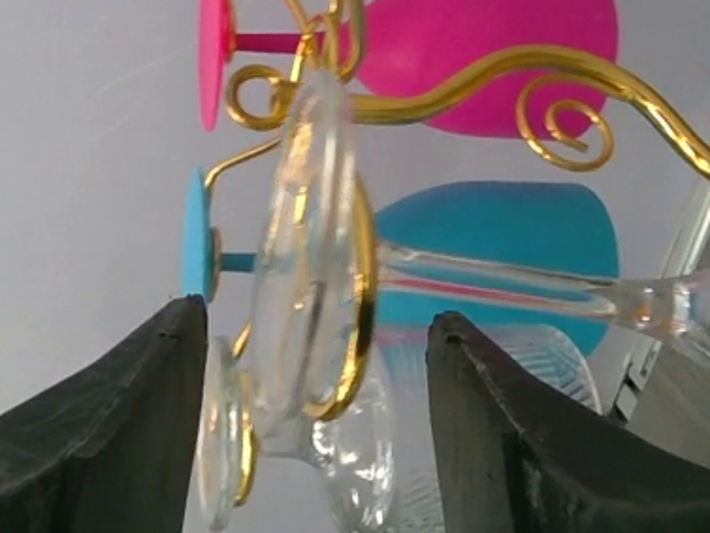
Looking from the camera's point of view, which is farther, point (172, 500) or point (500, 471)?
point (172, 500)

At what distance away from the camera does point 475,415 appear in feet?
0.327

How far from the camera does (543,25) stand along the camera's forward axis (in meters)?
0.319

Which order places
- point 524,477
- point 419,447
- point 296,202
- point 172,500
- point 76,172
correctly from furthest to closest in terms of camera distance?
1. point 76,172
2. point 419,447
3. point 296,202
4. point 172,500
5. point 524,477

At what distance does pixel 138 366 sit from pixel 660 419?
551mm

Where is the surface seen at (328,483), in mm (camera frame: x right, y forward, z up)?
(-8, 251, -65)

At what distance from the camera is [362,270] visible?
0.148 metres

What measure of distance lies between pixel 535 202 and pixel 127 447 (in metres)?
0.270

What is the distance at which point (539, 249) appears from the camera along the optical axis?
325mm

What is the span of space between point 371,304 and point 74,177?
1.379 ft

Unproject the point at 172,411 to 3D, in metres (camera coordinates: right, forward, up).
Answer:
(-0.026, 0.116, -0.021)

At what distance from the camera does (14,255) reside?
54.0 centimetres

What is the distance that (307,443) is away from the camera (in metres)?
0.250

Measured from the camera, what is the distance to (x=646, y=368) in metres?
0.611

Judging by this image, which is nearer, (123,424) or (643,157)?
(123,424)

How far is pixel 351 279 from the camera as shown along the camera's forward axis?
0.490ft

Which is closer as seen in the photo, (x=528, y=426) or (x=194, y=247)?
(x=528, y=426)

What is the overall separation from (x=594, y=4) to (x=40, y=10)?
1.032 ft

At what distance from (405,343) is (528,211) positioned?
0.348ft

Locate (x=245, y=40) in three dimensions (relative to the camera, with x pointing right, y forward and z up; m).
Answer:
(-0.045, 0.329, 0.093)

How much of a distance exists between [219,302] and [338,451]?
1.184ft

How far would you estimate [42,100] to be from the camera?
490 mm

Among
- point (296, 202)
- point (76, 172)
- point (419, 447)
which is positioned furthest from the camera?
point (76, 172)
